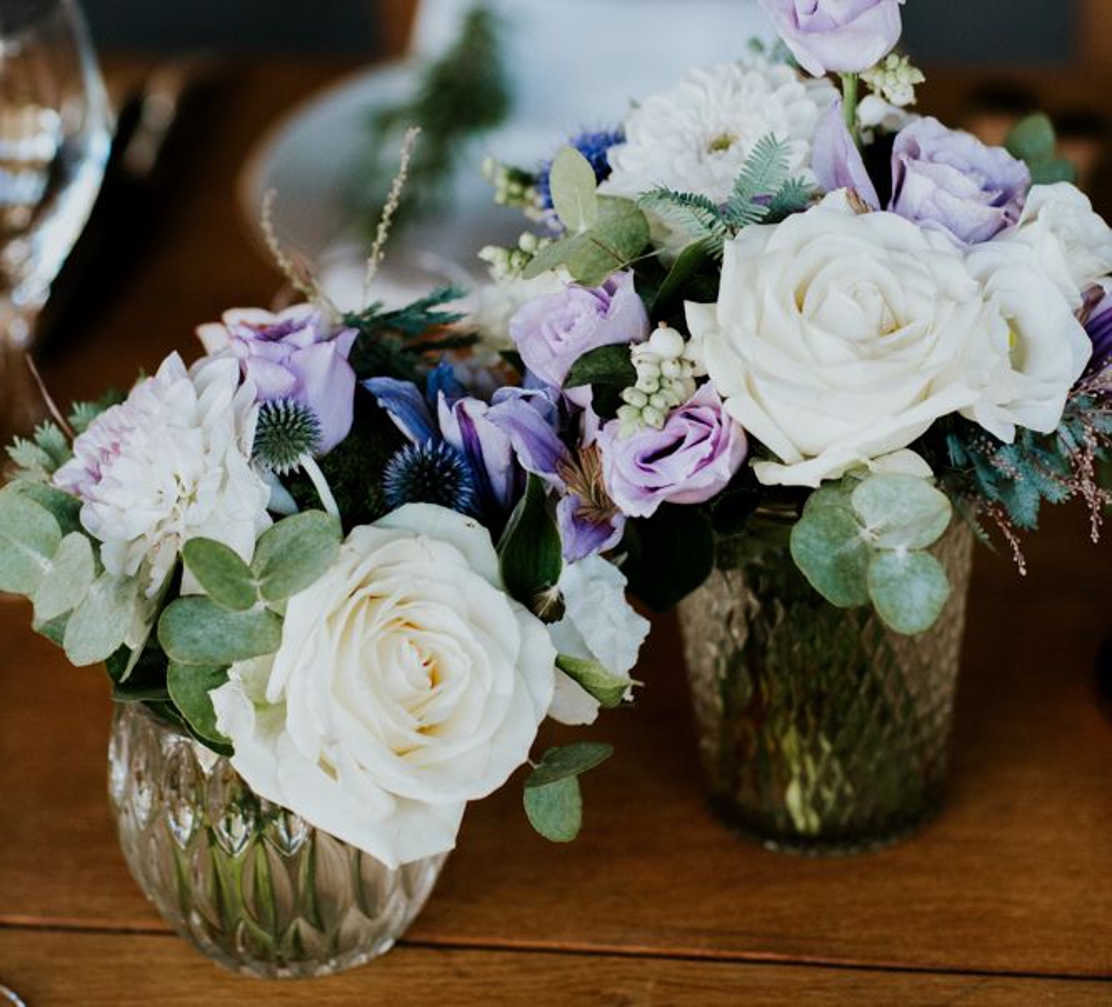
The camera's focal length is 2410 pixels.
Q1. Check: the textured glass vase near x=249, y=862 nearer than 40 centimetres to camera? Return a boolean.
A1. false

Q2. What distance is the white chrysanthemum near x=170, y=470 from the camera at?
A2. I'd say 61.9 centimetres.

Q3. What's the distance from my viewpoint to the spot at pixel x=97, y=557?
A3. It's 63.2 centimetres away.

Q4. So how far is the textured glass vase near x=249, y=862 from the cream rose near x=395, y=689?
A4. It's about 10.7 centimetres.

